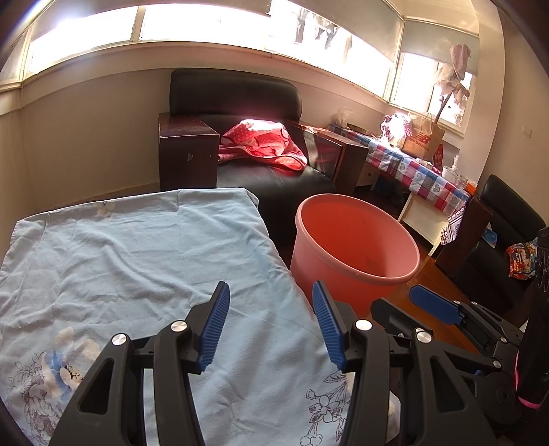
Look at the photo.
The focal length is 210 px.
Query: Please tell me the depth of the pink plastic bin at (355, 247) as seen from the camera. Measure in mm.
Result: Maybe 442 millimeters.
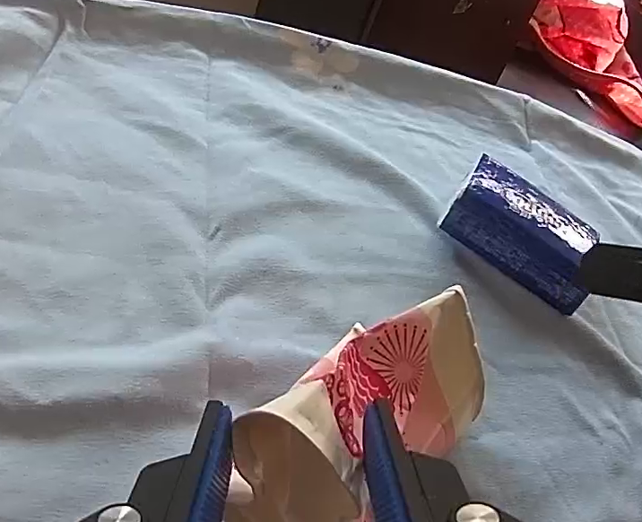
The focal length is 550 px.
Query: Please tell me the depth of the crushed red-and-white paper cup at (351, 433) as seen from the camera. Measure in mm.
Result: Maybe 124 millimeters.
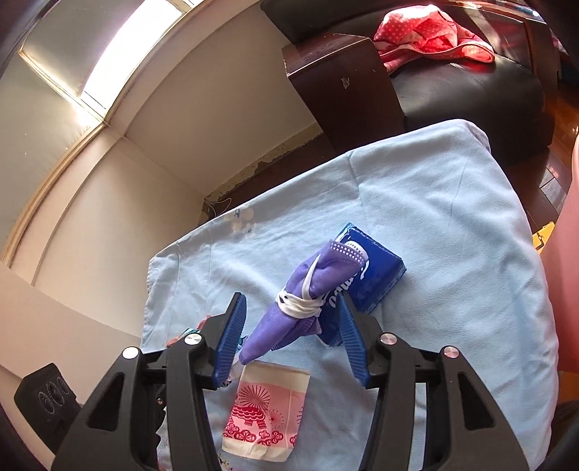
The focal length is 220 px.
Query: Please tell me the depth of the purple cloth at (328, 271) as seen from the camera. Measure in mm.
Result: Maybe 120 millimeters.
